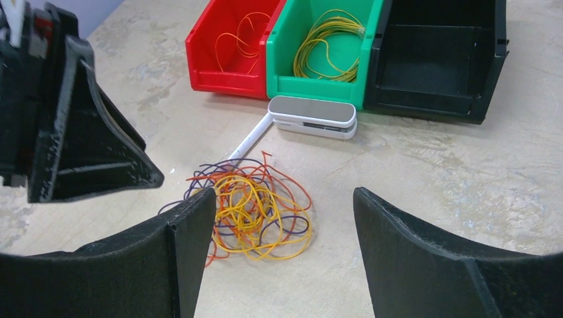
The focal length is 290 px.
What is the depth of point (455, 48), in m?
0.370
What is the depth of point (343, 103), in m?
0.326
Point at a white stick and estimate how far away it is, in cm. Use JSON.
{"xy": [239, 152], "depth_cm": 36.3}
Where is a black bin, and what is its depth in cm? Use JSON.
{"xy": [437, 59], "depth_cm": 36.9}
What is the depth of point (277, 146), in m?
0.366
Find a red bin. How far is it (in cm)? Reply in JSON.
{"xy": [228, 36], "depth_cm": 44.1}
